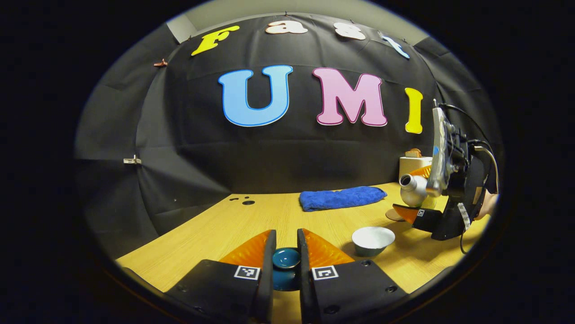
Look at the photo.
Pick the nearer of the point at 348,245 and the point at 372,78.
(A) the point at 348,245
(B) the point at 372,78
(A) the point at 348,245
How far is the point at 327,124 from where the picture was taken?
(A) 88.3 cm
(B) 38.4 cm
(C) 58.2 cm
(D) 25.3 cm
(C) 58.2 cm
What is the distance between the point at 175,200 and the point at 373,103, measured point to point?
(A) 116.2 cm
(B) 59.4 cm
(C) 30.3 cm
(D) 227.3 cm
(A) 116.2 cm
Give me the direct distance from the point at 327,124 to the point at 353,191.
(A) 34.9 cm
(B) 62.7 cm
(A) 34.9 cm
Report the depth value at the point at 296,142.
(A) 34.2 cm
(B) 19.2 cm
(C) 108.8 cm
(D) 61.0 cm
(D) 61.0 cm
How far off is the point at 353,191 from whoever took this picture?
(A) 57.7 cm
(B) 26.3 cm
(A) 57.7 cm
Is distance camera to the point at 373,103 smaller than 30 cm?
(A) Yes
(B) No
(B) No
